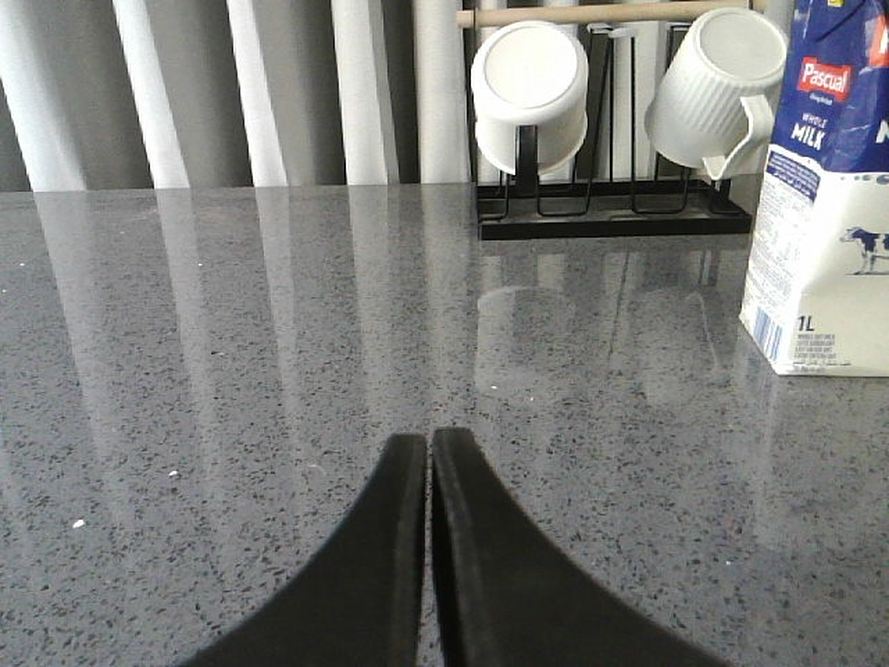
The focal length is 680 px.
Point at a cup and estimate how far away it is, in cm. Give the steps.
Location: (529, 68)
Endpoints: (474, 97), (585, 97)
Apparent span = 585 - 474 = 111 px
True span: about 8.1 cm
Depth = focal length * true span / apparent span = 680 * 8.1 / 111 = 49.6 cm
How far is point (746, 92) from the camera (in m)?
0.475
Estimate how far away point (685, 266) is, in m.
0.497
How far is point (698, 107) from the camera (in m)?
0.502
